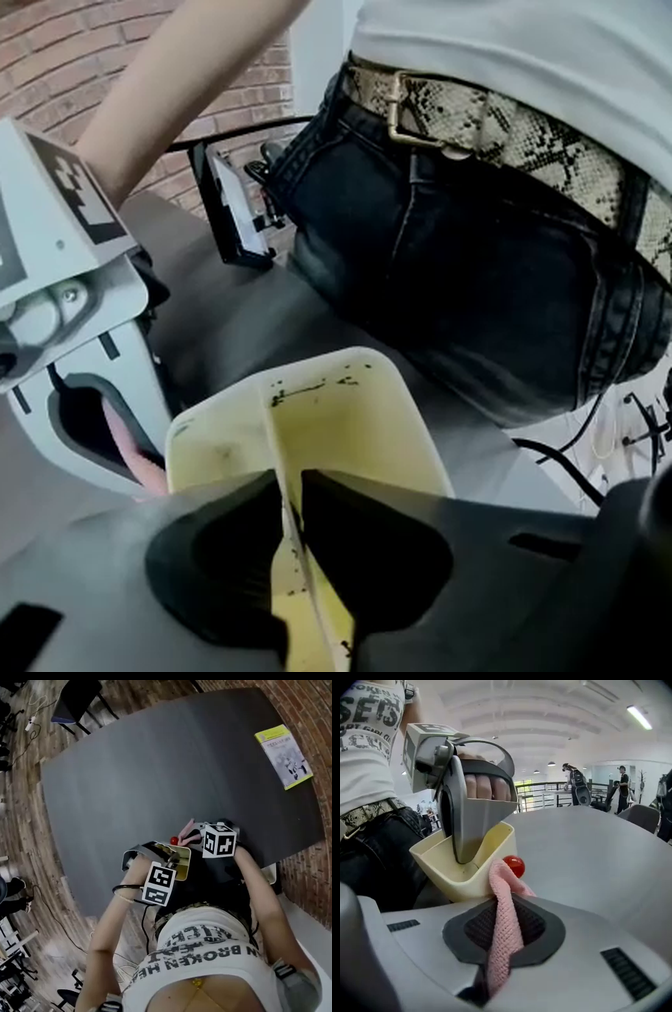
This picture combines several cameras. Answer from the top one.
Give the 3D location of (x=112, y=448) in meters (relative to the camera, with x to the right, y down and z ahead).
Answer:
(-0.126, 0.065, 0.089)

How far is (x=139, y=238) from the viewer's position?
305 millimetres

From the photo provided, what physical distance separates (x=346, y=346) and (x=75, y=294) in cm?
20.3

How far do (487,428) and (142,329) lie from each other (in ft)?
0.899

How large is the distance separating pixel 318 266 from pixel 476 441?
0.226 metres

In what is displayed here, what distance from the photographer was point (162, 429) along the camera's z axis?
9.6 centimetres

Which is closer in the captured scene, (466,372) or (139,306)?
(139,306)

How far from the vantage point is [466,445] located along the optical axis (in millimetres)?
190

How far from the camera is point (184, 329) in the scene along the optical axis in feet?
0.702

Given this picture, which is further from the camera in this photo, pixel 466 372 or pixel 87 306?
pixel 466 372

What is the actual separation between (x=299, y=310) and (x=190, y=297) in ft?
0.427

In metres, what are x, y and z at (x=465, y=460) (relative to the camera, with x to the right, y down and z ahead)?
(0.115, 0.104, 0.182)

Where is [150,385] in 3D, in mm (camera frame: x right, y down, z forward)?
(-89, 24, 91)

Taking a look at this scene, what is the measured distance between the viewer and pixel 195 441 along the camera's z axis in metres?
0.097

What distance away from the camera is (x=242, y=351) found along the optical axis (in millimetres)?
208

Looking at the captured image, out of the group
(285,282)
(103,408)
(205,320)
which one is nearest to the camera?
(103,408)

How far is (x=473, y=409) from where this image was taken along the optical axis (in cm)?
20.8

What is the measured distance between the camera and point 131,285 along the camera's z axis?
79 millimetres

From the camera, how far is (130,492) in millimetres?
88

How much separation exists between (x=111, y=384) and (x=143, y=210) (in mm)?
497

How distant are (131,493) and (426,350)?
0.246 m

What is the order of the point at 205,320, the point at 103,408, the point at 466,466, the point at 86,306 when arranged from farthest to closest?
the point at 205,320
the point at 466,466
the point at 103,408
the point at 86,306

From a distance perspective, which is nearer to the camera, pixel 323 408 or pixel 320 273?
pixel 323 408
